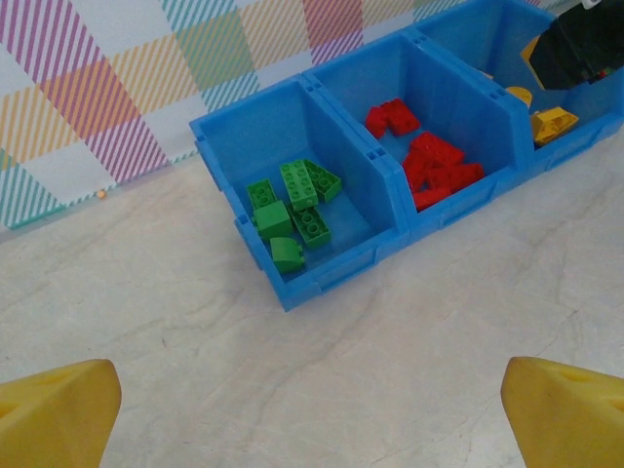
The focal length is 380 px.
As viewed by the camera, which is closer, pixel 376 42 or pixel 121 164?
pixel 376 42

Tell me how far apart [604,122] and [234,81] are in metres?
0.473

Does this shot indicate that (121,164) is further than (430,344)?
Yes

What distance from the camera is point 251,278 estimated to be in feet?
1.497

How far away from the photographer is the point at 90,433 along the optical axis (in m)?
0.082

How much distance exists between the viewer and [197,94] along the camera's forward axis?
0.546 meters

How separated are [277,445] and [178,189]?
36.4 centimetres

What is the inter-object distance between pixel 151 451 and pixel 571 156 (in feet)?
1.863

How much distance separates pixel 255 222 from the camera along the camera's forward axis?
46.4 cm

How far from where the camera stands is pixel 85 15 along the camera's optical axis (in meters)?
0.425

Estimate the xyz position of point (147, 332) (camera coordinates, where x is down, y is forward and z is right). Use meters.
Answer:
(0.112, 0.437, -0.182)

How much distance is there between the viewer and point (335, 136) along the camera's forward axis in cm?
43.8

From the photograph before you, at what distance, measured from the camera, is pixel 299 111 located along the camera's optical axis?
50.0 centimetres

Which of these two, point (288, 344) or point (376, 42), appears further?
point (376, 42)

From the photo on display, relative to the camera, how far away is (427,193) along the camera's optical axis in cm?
44.3

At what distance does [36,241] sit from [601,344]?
696 millimetres

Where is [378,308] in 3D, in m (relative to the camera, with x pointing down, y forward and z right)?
(0.079, 0.412, 0.078)
